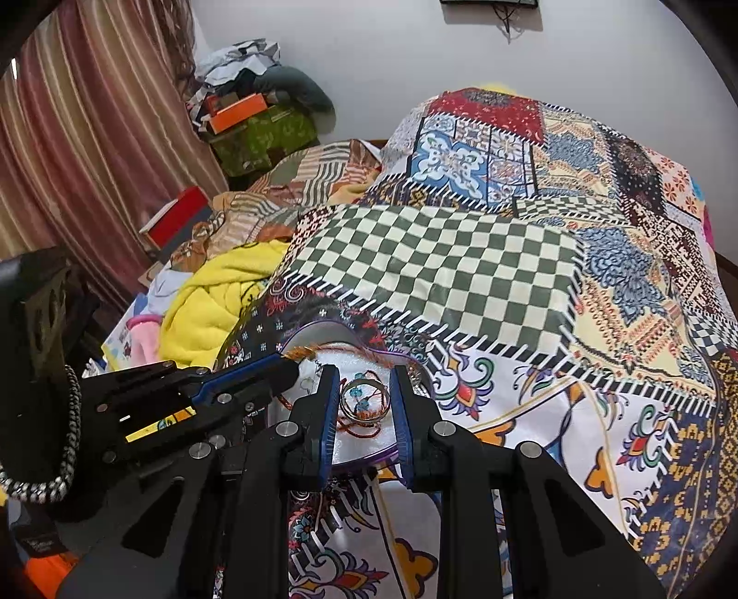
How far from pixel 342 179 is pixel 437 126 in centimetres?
43.1

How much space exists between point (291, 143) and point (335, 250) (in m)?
1.378

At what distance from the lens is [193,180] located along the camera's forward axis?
4.383 ft

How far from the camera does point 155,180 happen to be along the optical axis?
1.198 metres

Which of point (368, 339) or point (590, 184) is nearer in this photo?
point (368, 339)

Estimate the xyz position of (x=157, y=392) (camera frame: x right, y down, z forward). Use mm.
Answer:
(-101, 44, 111)

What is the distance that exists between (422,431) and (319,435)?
0.031m

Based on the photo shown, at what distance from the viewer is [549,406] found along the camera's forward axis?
134 mm

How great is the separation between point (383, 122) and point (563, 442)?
61.44 inches

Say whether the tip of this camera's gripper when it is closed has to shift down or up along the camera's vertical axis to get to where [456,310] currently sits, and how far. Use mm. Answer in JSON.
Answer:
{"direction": "up", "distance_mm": 32}

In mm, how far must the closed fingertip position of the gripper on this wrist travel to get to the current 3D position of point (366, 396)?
37

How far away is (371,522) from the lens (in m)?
0.124

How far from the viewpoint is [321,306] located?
0.229 meters

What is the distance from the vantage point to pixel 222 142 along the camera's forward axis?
47.83 inches

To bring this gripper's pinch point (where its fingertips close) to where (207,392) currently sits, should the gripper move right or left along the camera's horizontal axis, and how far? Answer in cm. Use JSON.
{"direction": "left", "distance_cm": 7.5}

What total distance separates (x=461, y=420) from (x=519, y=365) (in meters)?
0.050

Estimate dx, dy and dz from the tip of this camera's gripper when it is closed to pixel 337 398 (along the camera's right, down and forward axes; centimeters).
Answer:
(-0.9, -0.2, -2.7)

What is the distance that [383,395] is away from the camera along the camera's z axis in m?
0.160

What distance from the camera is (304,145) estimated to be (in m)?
1.413

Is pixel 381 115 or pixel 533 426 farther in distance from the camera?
pixel 381 115

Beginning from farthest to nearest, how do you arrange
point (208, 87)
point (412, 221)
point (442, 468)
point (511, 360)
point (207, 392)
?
1. point (208, 87)
2. point (412, 221)
3. point (511, 360)
4. point (207, 392)
5. point (442, 468)

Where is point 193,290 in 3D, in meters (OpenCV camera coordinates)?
(-0.242, -0.022, 0.367)

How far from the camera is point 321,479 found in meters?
0.066

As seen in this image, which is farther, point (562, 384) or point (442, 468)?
point (562, 384)

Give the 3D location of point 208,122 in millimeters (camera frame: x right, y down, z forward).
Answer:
(-786, -949, 1105)

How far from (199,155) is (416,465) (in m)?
1.772

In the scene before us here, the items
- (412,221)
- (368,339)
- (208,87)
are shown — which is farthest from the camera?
(208,87)
